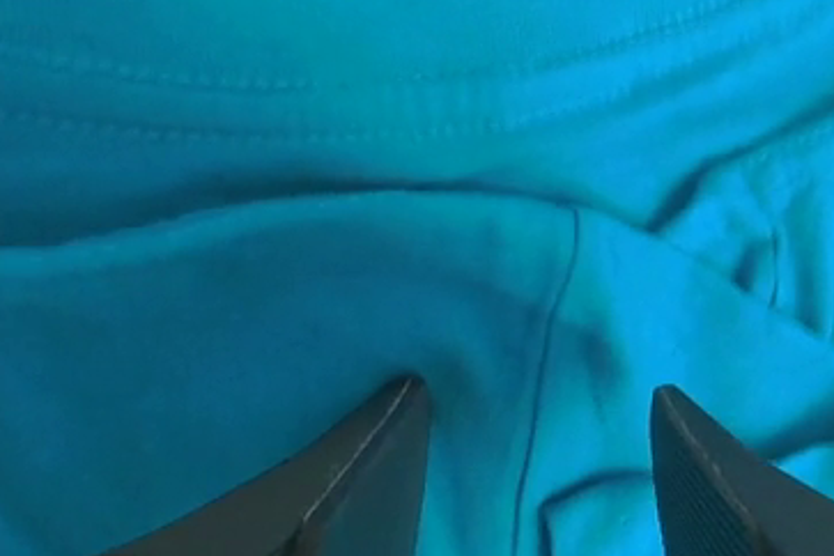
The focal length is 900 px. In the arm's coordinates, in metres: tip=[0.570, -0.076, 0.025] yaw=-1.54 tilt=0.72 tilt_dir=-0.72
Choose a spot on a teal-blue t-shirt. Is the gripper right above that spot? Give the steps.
Teal-blue t-shirt: at (150, 212)
Spot straight below the gripper: (503, 378)
Offset right in the picture ≈ -0.052 m
Offset up in the picture ≈ 0.037 m
Picture right, in the arm's axes = (cos(yaw), sin(yaw)) = (cos(-1.54), sin(-1.54)) = (0.031, -1.000)
Picture up, in the arm's axes = (-sin(yaw), cos(yaw)) = (1.000, 0.031)
Move = offset right × picture right + offset up × picture up = -0.052 × (0.031, -1.000) + 0.037 × (1.000, 0.031) = (0.035, 0.053) m
Target = tip + move = (0.570, -0.076) + (0.035, 0.053) = (0.605, -0.023) m
Length of the move = √(0.035² + 0.053²) = 0.064 m
Lined up (within 0.02 m)? 0.064 ≥ 0.02, so no
